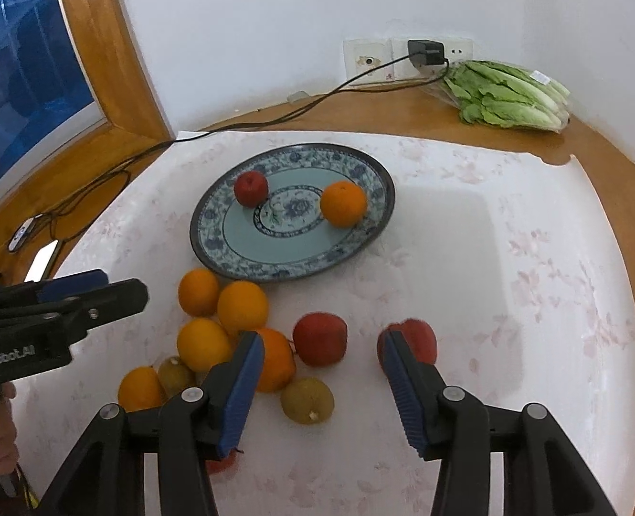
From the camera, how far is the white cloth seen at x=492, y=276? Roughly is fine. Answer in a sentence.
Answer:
From the lens, the white cloth seen at x=492, y=276 is about 18 centimetres away.
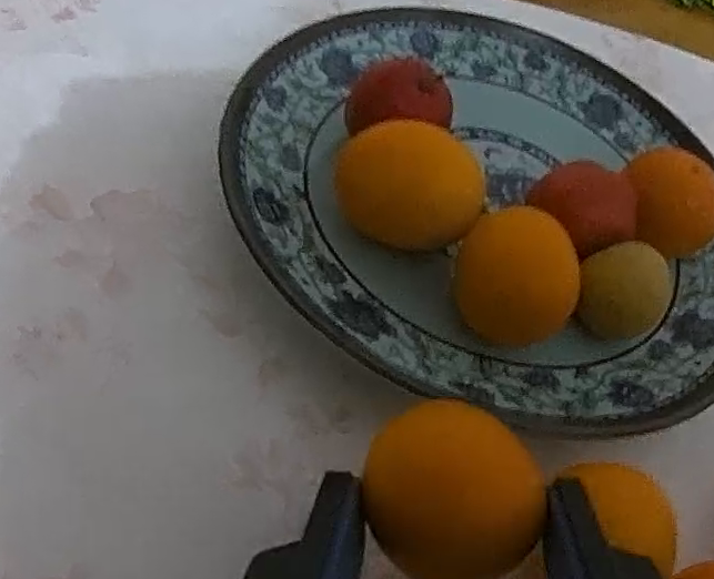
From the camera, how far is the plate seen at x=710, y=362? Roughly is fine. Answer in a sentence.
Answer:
From the lens, the plate seen at x=710, y=362 is about 17 centimetres away.
